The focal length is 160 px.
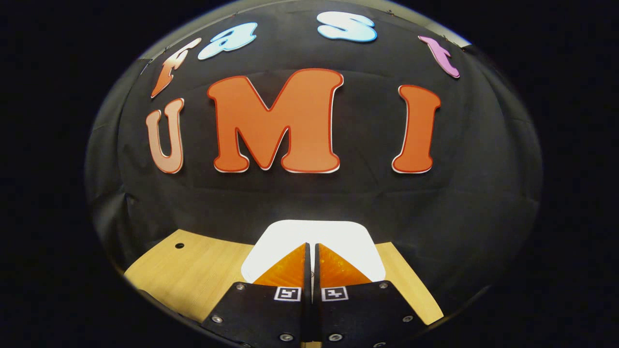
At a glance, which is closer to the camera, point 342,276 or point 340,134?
point 342,276

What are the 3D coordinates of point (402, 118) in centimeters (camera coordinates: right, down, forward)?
(23.5, -17.4, 31.9)

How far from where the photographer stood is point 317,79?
28.6 centimetres

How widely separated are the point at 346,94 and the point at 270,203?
387mm

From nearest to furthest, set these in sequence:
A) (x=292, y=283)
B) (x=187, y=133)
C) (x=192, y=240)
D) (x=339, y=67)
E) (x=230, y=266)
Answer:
(x=292, y=283) < (x=339, y=67) < (x=187, y=133) < (x=230, y=266) < (x=192, y=240)

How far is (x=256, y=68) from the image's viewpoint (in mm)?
271

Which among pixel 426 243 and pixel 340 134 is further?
pixel 426 243

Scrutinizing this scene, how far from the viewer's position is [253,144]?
350mm

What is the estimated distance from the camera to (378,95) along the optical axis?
299mm

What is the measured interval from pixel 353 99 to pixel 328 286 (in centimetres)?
37.7

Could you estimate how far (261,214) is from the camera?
0.463m

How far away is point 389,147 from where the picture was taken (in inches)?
14.01

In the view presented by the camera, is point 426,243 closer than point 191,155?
No

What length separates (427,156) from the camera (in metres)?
0.357

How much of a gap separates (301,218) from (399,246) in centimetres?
48.0

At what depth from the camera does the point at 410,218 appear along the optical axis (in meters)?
0.470

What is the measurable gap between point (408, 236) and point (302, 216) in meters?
0.462

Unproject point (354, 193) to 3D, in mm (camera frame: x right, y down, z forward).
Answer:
(120, 46, 418)

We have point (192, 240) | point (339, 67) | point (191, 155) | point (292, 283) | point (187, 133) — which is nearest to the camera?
point (292, 283)

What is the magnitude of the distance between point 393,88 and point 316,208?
43.4 centimetres

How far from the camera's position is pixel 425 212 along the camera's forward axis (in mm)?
454

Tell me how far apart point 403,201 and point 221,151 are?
0.569 m

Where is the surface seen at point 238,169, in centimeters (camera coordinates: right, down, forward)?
(-19.2, -2.6, 38.0)
